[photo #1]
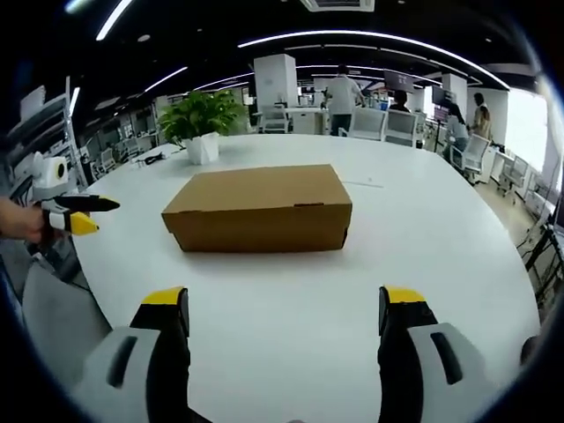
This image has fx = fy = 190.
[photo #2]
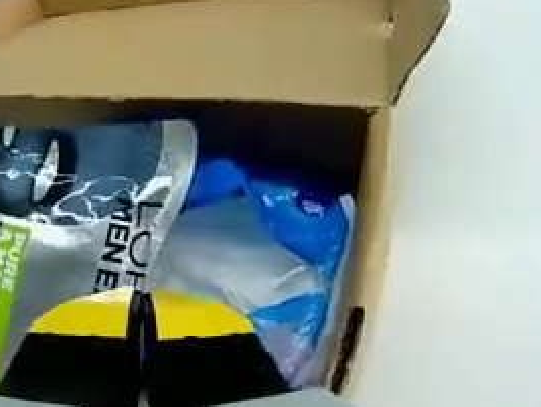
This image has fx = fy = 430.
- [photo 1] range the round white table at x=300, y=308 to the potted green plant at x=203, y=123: 0.72 metres
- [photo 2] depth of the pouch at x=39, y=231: 0.14 metres
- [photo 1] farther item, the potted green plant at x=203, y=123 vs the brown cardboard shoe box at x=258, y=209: the potted green plant
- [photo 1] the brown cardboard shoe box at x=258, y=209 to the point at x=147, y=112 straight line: 7.28 metres
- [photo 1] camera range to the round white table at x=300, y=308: 0.22 metres
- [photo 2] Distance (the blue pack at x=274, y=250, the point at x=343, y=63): 0.08 metres
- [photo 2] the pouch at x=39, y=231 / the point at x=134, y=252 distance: 0.04 metres
